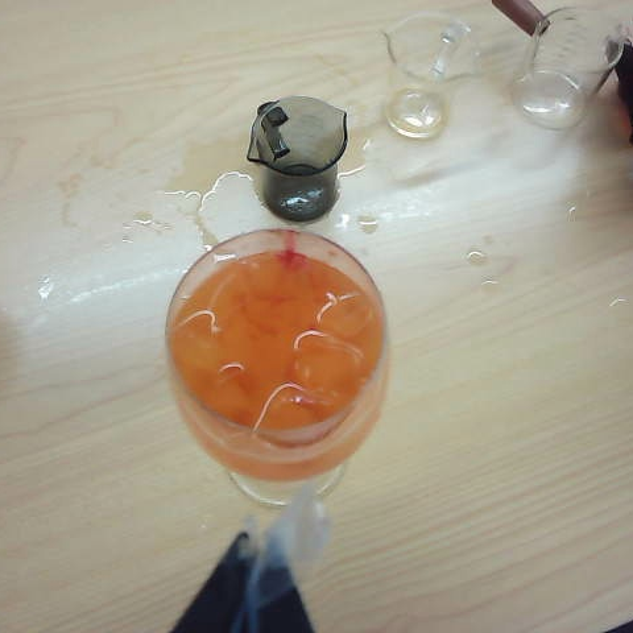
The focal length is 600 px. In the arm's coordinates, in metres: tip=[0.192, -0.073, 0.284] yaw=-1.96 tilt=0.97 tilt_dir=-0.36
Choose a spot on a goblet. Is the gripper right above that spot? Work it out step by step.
Goblet: pixel (276, 350)
Where the gripper would land: (307, 600)
Gap right in the picture ≈ -0.006 m
Gap up in the picture ≈ 0.068 m
Picture right, in the arm's axes = (cos(yaw), sin(yaw)) = (cos(-1.96), sin(-1.96)) = (-0.379, -0.925)
Picture up, in the arm's axes = (-sin(yaw), cos(yaw)) = (0.925, -0.379)
Move = gap right × picture right + gap up × picture up = -0.006 × (-0.379, -0.925) + 0.068 × (0.925, -0.379) = (0.065, -0.020) m
Goal = tip + move = (0.192, -0.073) + (0.065, -0.020) = (0.257, -0.093) m
Length of the move = √(0.065² + (-0.020)²) = 0.068 m
Lined up (within 0.02 m)? 0.068 ≥ 0.02, so no
